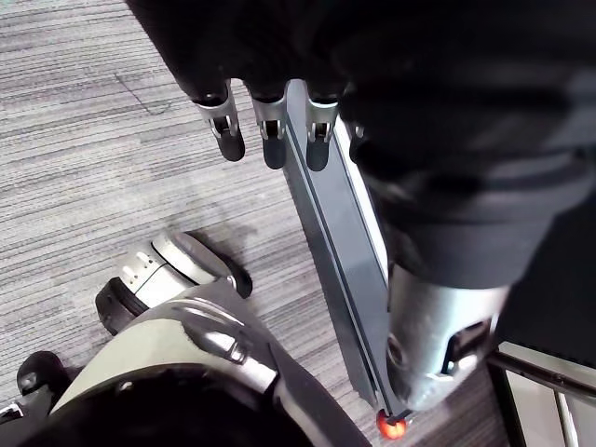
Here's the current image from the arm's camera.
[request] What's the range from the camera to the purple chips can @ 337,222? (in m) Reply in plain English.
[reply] I'd need a view that shows the purple chips can, and this one doesn't.
[request] Tell me which of the point at 426,175 and the grey carpet floor @ 94,139 is more distant from the lens. Reply in plain English.
[reply] Of the point at 426,175 and the grey carpet floor @ 94,139, the more distant from the viewpoint is the grey carpet floor @ 94,139.
